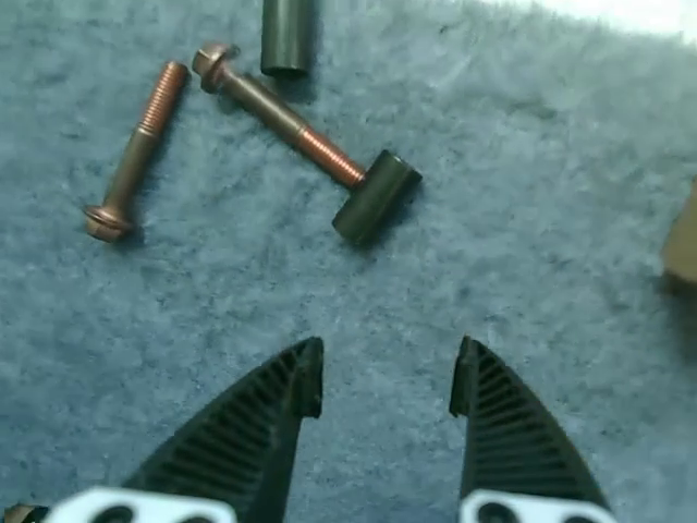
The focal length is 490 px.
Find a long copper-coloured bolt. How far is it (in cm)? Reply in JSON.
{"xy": [110, 222], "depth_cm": 19.2}
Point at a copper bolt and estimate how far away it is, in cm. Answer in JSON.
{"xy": [253, 95], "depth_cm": 18.2}
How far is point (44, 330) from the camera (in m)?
0.22
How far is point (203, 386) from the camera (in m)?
0.21
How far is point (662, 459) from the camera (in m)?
0.18
